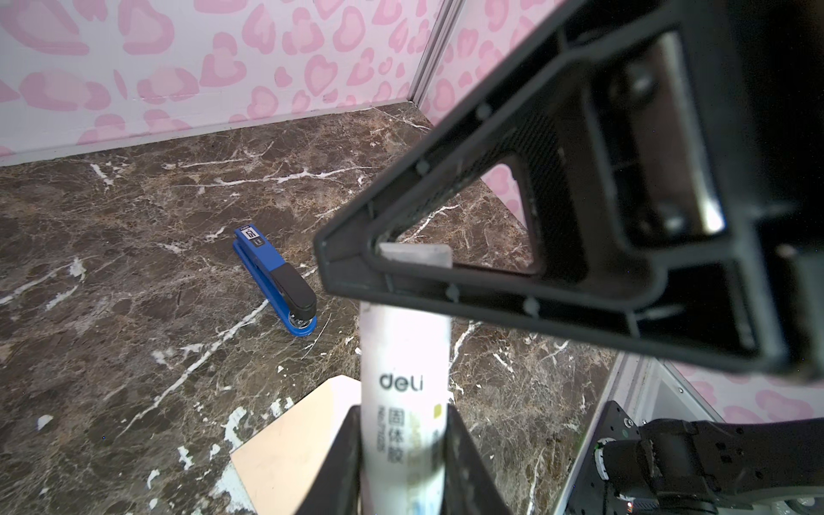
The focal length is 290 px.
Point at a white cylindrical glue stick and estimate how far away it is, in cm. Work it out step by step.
Position in the image: (404, 356)
Edges: (361, 408), (446, 412)
Apparent size = sqrt((446 - 361)**2 + (412 - 408)**2) = 85 px
Actual size ~ 2.2 cm
Depth = focal length * actual size / apparent size = 290 * 2.2 / 85 = 7.5 cm
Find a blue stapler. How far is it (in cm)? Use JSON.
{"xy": [276, 278], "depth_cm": 33.0}
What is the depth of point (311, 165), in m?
0.508
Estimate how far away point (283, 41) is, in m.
0.472
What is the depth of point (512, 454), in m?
0.386
